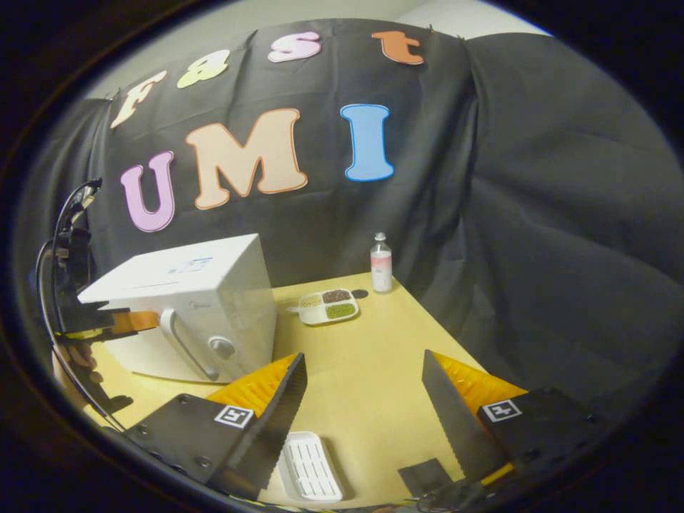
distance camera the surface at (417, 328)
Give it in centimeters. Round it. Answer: 48 cm.
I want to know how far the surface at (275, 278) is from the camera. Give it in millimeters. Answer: Depth: 759 mm.
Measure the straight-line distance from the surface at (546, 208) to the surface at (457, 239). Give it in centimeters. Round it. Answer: Around 40 cm, point to point.
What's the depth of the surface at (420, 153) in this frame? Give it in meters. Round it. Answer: I'd say 0.67 m.
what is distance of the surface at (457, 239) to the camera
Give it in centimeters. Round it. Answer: Somewhere near 82 cm.
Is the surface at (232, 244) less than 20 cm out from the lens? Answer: No.
